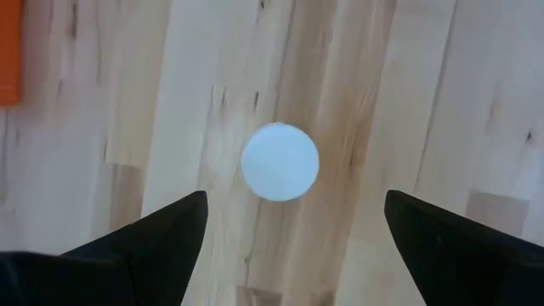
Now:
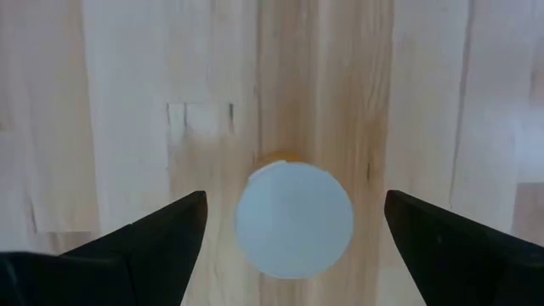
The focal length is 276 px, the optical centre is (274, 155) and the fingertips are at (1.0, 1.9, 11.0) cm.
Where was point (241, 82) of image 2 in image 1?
[267, 78]
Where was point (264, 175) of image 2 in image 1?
[266, 131]
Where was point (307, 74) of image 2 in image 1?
[316, 80]
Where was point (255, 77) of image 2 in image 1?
[278, 77]
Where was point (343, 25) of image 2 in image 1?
[348, 50]
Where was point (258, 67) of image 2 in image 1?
[281, 70]
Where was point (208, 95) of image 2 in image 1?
[242, 85]
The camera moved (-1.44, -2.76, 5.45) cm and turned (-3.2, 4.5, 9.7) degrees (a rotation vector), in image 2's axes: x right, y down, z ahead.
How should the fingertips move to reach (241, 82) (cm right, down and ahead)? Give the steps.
In image 1: (267, 78)
Lens distortion: small
Corrected for the turn = (267, 78) rotated by (3.2, -4.5, -9.7) degrees = (230, 65)
Parallax in y = 65 - 82 = -17 px
Pixels from centre = 65 - 155 = -90 px
Depth = (focal length * move down - pixels from centre * move ahead) / parallax = (276 * (-2.76) - (-90) * 5.45) / (-17) = (-761.76 - (-490.5)) / (-17) = -271.26 / (-17) = 16.0 cm
Right of the camera = (x - centre x) * depth / focal length = (241 - 274) * 16.0 / 276 = -1.9 cm
Down from the camera = (y - centre y) * depth / focal length = (82 - 155) * 16.0 / 276 = -4.2 cm
Offset = (right, down, depth) - fingertips = (-1.9, -4.2, 16.0) - (1.0, 1.9, 11.0) = (-2.9, -6.1, 5.0) cm
Would closing now pinch that exact spot? no
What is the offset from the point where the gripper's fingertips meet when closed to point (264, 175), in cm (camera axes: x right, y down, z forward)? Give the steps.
In image 1: (266, 131)
Lens distortion: small
Corrected for the turn = (266, 131) rotated by (3.2, -4.5, -9.7) degrees = (239, 119)
Parallax in y = 119 - 175 = -56 px
Pixels from centre = 119 - 155 = -36 px
Depth = (focal length * move down - pixels from centre * move ahead) / parallax = (276 * (-2.76) - (-36) * 5.45) / (-56) = (-761.76 - (-196.2)) / (-56) = -565.56 / (-56) = 10.1 cm
Right of the camera = (x - centre x) * depth / focal length = (264 - 274) * 10.1 / 276 = -0.4 cm
Down from the camera = (y - centre y) * depth / focal length = (175 - 155) * 10.1 / 276 = 0.7 cm
Offset = (right, down, depth) - fingertips = (-0.4, 0.7, 10.1) - (1.0, 1.9, 11.0) = (-1.4, -1.2, -0.9) cm
Would closing now pinch that exact spot? maybe
